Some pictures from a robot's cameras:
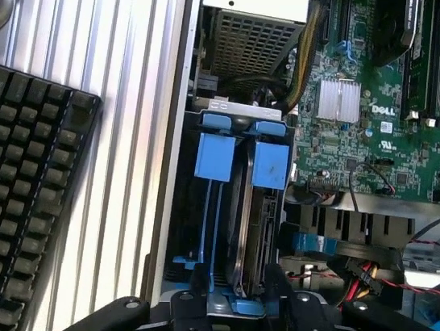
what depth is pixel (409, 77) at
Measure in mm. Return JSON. {"value_mm": 349}
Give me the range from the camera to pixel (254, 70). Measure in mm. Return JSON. {"value_mm": 264}
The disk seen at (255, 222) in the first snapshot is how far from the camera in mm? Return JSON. {"value_mm": 191}
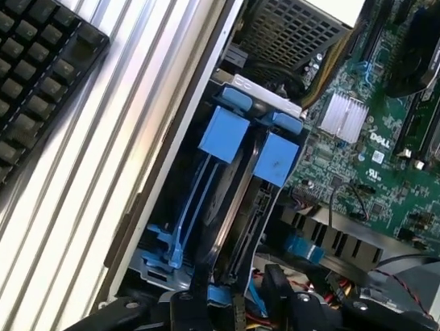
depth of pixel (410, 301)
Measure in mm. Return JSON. {"value_mm": 291}
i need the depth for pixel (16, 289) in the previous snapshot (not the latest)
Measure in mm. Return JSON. {"value_mm": 284}
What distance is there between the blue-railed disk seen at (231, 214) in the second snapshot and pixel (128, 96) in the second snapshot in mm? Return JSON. {"value_mm": 197}
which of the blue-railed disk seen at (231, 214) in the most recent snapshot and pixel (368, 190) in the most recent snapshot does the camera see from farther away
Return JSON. {"value": "pixel (368, 190) in the most recent snapshot"}
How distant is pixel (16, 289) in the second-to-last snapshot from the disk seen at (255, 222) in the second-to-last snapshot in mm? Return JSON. {"value_mm": 243}
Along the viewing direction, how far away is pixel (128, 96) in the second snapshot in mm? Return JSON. {"value_mm": 323}
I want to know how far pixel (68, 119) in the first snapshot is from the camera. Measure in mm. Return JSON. {"value_mm": 308}
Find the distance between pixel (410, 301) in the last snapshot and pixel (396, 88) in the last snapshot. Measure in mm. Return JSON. {"value_mm": 205}
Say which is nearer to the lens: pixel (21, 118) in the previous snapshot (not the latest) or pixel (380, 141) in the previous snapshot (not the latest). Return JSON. {"value": "pixel (21, 118) in the previous snapshot (not the latest)"}
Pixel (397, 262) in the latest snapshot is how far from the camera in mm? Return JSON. {"value_mm": 353}
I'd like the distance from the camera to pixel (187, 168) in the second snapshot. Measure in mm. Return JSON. {"value_mm": 206}
